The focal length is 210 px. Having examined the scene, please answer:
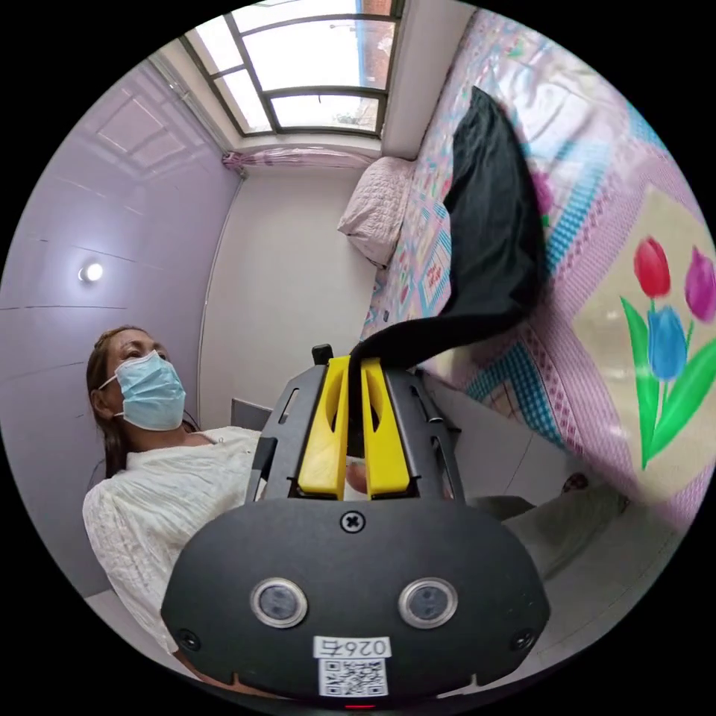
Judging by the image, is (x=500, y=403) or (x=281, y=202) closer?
(x=500, y=403)

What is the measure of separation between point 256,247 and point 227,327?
3.280ft

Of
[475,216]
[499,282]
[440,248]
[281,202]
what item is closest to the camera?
[499,282]

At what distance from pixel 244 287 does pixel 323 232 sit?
1.109m

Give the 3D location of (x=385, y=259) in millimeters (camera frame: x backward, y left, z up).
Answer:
(-2061, -303, 1107)

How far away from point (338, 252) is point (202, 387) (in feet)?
8.108

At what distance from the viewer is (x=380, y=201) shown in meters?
1.641

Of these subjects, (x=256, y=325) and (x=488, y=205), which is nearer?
(x=488, y=205)

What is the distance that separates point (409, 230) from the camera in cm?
134.4

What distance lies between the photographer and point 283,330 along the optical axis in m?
2.363

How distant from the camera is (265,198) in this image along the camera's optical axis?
1.886 meters

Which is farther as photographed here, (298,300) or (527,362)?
(298,300)

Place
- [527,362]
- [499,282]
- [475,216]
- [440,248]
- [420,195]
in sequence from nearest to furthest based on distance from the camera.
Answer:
1. [527,362]
2. [499,282]
3. [475,216]
4. [440,248]
5. [420,195]

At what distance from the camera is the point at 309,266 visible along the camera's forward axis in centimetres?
221.2

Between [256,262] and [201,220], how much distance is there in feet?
2.628

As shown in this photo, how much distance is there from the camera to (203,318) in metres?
2.156

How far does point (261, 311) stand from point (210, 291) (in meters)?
0.713

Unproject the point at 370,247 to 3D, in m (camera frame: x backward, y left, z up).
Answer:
(-1.938, -0.138, 1.184)

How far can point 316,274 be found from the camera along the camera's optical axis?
225.3 centimetres

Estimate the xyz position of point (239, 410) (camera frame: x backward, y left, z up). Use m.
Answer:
(-2.534, 1.568, -0.615)

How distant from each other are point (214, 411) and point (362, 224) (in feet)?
9.674

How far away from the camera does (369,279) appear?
7.730ft

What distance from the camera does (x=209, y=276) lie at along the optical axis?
2.030 m
